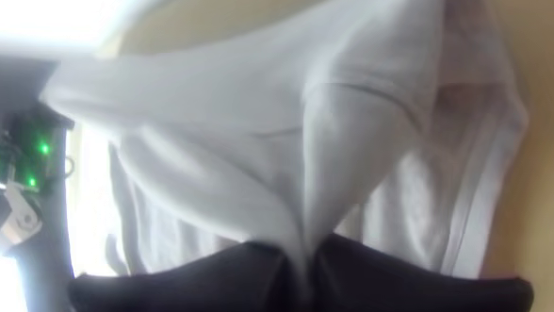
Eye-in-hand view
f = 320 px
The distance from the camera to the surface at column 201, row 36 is 314 mm.
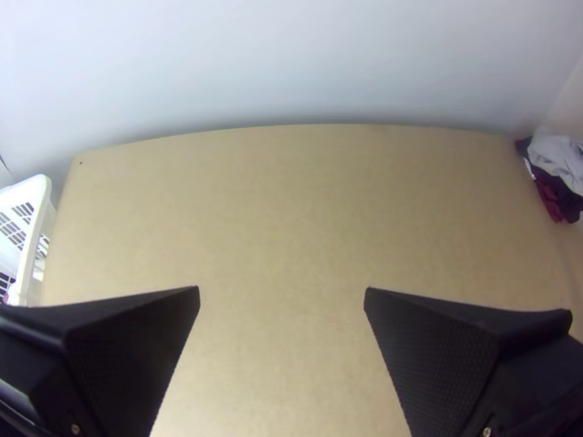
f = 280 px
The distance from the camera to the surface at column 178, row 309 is 86 mm.
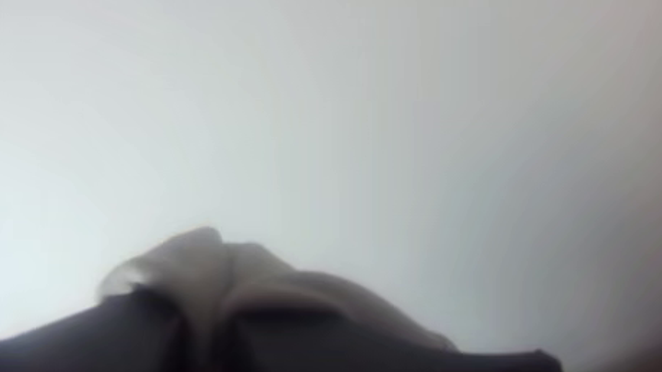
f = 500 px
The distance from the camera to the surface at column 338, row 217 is 634 mm.
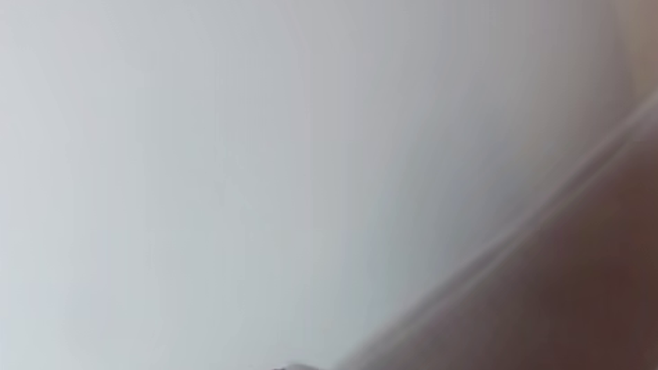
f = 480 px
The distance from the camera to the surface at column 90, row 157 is 458 mm.
